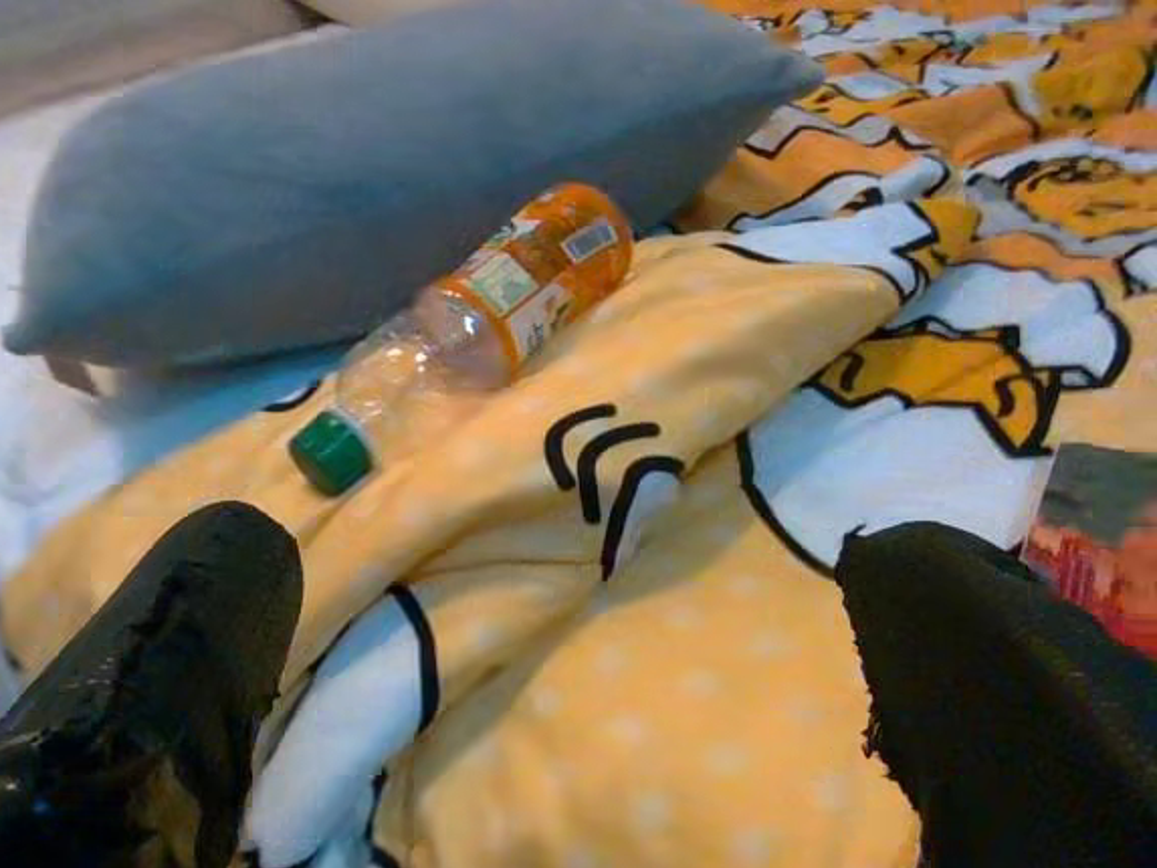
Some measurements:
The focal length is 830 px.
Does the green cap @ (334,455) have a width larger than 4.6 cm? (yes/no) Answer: No
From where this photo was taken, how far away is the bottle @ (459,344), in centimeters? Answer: Roughly 36.0 cm.
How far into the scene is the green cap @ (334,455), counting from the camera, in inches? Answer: Maybe 12.9 in.
